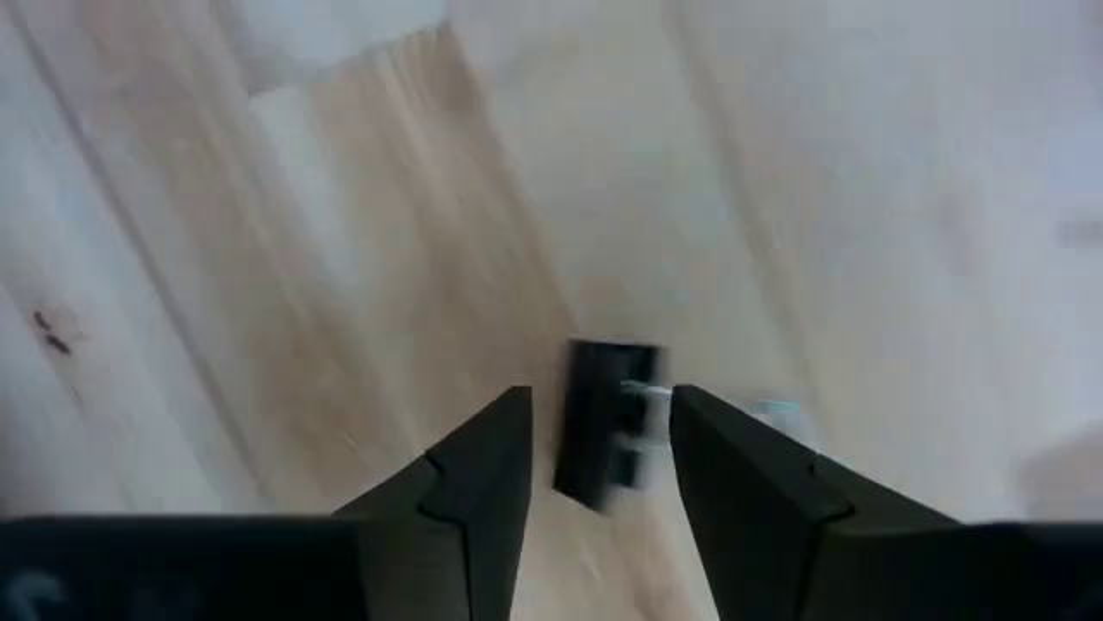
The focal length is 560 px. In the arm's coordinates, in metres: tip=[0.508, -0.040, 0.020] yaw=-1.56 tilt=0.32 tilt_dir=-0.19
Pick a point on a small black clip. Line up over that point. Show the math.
Small black clip: pixel (607, 442)
Going straight down, the gripper lands at: (599, 403)
Error right in the image ≈ 0.002 m
Error up in the image ≈ -0.008 m
Image right, in the arm's axes = (cos(yaw), sin(yaw)) = (cos(-1.56), sin(-1.56)) = (0.011, -1.000)
Image up, in the arm's axes = (-sin(yaw), cos(yaw)) = (1.000, 0.011)
Move = error right × image right + error up × image up = 0.002 × (0.011, -1.000) + (-0.008) × (1.000, 0.011) = (-0.008, -0.002) m
New position = tip + move = (0.508, -0.040) + (-0.008, -0.002) = (0.500, -0.042) m
Length of the move = √((-0.008)² + (-0.002)²) = 0.008 m
Lined up already (within 0.02 m)? 0.008 < 0.02, so yes
